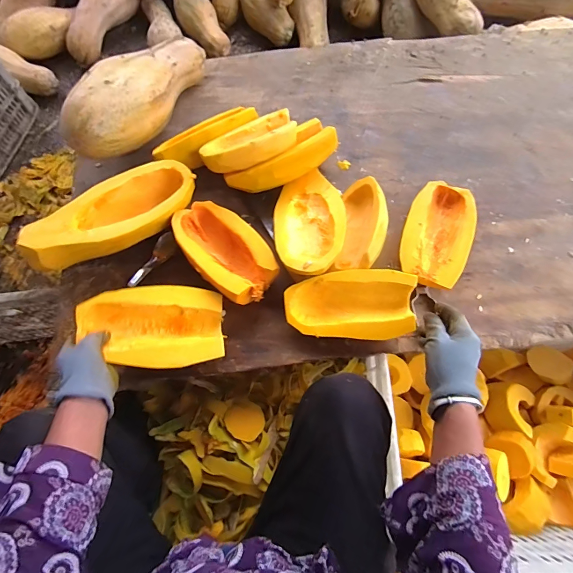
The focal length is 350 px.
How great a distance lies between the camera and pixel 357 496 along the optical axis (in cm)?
40.9

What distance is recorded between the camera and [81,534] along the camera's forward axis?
359 millimetres

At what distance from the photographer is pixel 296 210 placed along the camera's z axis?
62.7cm

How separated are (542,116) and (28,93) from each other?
4.842 feet

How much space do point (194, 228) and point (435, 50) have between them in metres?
0.694

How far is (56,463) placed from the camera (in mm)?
374

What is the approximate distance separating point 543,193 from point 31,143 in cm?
147.3

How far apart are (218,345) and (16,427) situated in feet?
0.874

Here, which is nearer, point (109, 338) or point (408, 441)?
point (109, 338)

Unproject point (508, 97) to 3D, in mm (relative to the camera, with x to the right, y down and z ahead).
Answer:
(453, -386, 714)

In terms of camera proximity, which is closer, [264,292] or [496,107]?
[264,292]

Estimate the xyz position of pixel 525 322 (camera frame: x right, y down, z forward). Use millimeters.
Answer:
(390, 58, 570)

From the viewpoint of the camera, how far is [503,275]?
604 mm

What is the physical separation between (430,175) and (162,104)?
0.536m

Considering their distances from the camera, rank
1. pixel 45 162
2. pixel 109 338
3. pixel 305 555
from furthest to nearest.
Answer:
1. pixel 45 162
2. pixel 109 338
3. pixel 305 555

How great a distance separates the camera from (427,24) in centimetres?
106.8

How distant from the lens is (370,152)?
70.1 cm

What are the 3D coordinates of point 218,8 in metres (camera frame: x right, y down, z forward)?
(-0.239, -0.975, 1.226)

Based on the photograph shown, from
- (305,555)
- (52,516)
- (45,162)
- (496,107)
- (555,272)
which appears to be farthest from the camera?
(45,162)

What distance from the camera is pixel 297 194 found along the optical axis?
0.638m

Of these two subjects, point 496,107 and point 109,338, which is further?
point 496,107

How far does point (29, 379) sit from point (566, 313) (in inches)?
44.00

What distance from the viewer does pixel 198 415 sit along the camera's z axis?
0.647 m
